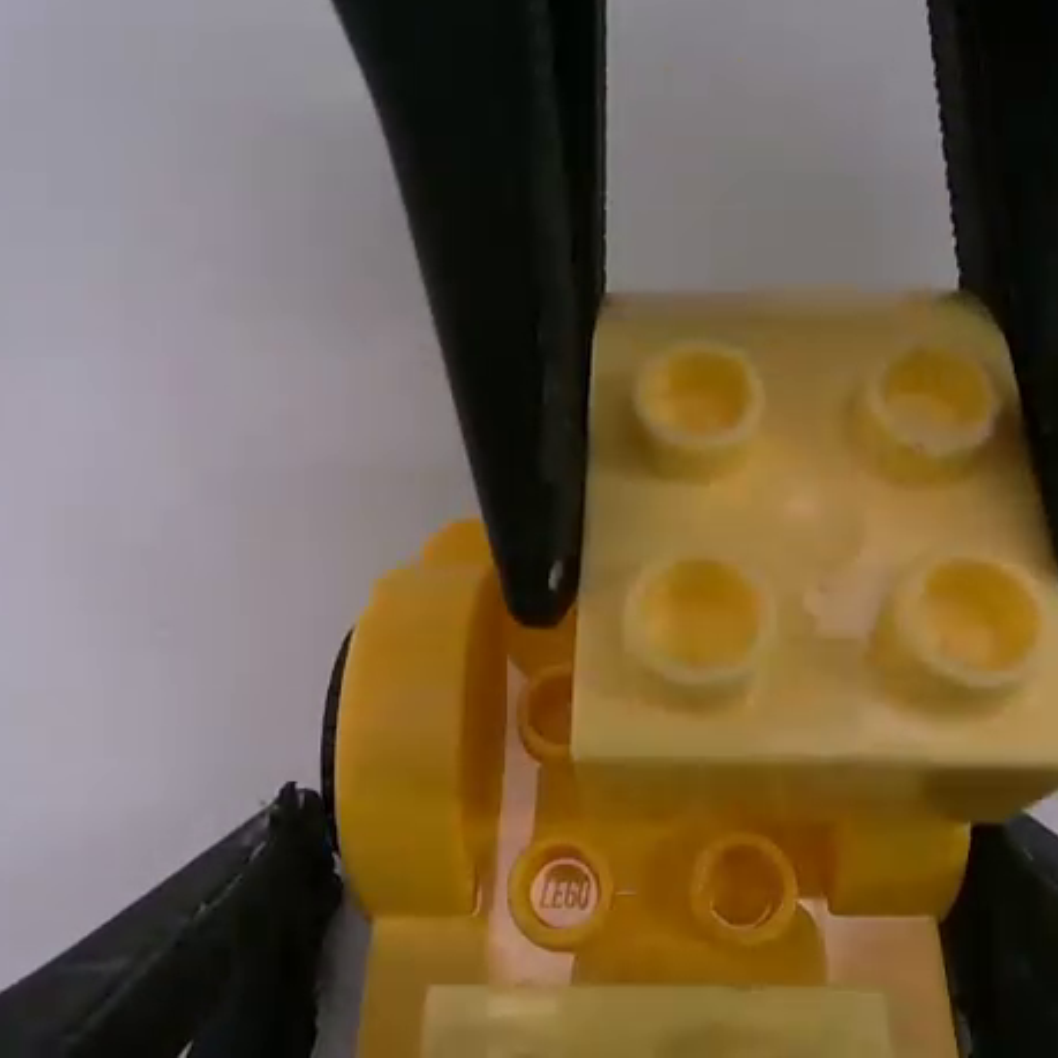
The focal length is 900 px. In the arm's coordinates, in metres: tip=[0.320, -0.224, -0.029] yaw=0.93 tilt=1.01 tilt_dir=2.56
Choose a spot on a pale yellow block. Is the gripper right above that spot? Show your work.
Pale yellow block: pixel (591, 1022)
Where the gripper would land: (623, 840)
Error right in the image ≈ 0.000 m
Error up in the image ≈ -0.017 m
Image right, in the arm's axes = (cos(yaw), sin(yaw)) = (cos(0.93), sin(0.93)) = (0.598, 0.802)
Image up, in the arm's axes = (-sin(yaw), cos(yaw)) = (-0.802, 0.598)
Move = error right · image right + error up · image up = 0.000 · (0.598, 0.802) + (-0.017) · (-0.802, 0.598) = (0.014, -0.010) m
Target = tip + move = (0.320, -0.224) + (0.014, -0.010) = (0.334, -0.234) m
Length of the move = √(0.014² + (-0.010)²) = 0.017 m
Lined up (within 0.02 m)? 0.017 < 0.02, so yes
